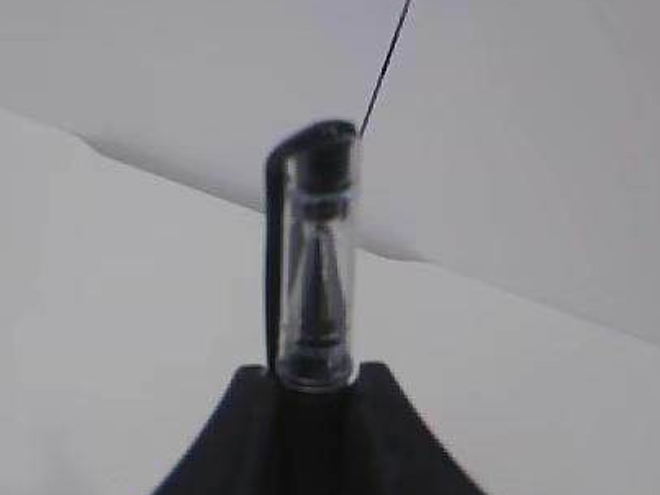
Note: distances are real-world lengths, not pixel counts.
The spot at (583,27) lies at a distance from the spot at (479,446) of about 360 mm.
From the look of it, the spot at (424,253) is 829 mm from the camera.
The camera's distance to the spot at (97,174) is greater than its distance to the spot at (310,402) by 675 mm.
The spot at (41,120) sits 838 mm from the camera.
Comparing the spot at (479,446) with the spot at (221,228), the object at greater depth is the spot at (221,228).
